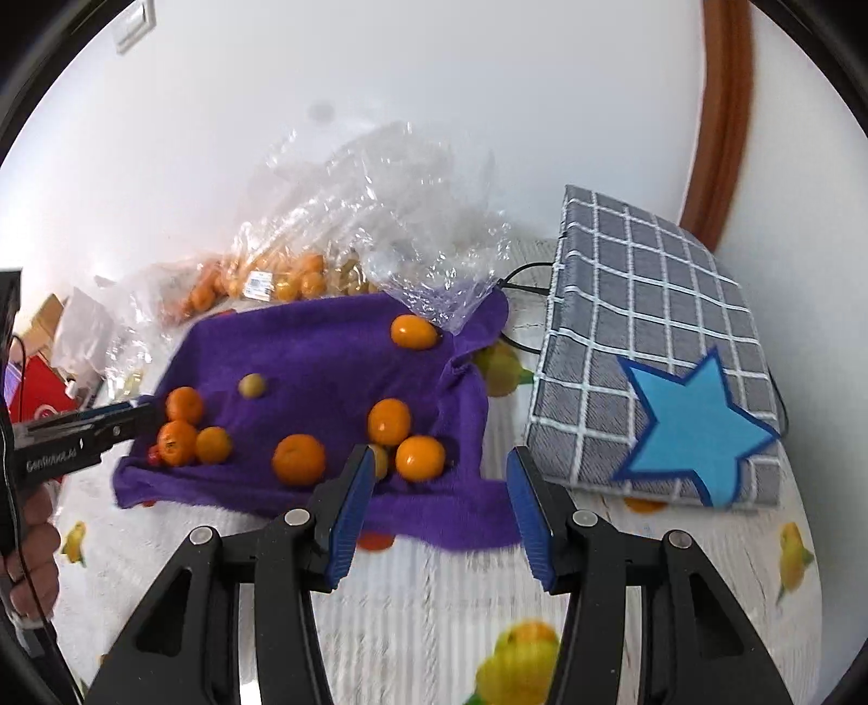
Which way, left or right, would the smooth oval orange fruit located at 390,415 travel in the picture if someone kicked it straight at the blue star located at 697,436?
right
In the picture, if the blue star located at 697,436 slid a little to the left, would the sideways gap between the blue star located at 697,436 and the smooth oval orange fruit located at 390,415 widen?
no
